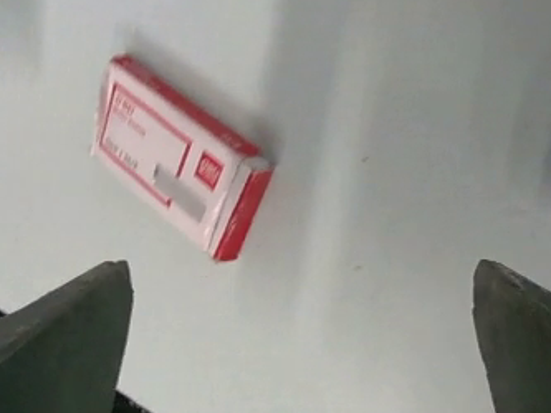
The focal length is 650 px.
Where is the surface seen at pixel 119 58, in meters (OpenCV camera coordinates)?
(-0.056, -0.054, 0.238)

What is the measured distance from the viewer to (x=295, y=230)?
0.686 feet

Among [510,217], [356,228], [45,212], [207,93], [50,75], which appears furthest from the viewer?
[45,212]

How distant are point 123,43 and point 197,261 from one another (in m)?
0.09

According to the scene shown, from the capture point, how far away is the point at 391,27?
0.17 metres

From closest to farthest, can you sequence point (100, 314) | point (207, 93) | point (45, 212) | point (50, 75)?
point (100, 314), point (207, 93), point (50, 75), point (45, 212)

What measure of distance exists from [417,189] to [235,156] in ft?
0.20

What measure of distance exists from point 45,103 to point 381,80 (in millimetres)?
164

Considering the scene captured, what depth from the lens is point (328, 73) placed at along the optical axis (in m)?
0.19

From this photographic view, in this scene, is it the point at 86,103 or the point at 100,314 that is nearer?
the point at 100,314

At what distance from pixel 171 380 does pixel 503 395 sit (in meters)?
0.17

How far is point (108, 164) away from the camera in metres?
0.25

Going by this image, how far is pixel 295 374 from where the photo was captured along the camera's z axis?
222 millimetres

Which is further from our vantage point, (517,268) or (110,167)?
(110,167)

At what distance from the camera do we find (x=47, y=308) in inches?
4.40

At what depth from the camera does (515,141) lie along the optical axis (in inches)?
6.26

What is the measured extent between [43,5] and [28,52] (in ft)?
0.07

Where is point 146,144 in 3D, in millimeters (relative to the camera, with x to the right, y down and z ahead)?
(-45, -22, 232)

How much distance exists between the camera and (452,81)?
166mm

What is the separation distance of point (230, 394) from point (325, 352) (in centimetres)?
5.2

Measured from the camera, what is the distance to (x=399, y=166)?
0.18 m

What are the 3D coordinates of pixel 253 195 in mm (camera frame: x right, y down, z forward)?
(-7, -4, 212)

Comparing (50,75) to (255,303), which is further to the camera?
(50,75)
